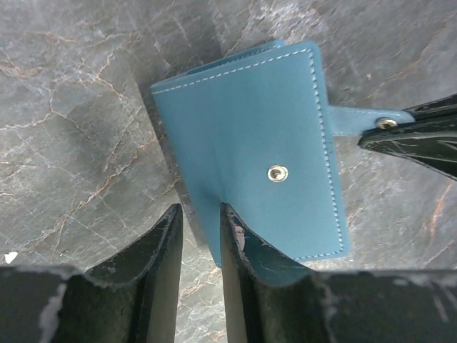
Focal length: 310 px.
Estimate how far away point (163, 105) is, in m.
0.139
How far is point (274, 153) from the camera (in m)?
0.137
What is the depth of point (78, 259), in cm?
16.0
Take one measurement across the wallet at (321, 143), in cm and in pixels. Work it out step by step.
Physical size ≈ 12.0 cm
Endpoints: (188, 191), (406, 113)
Size in pixels = √((406 − 188)² + (191 − 113)²) = 232 px
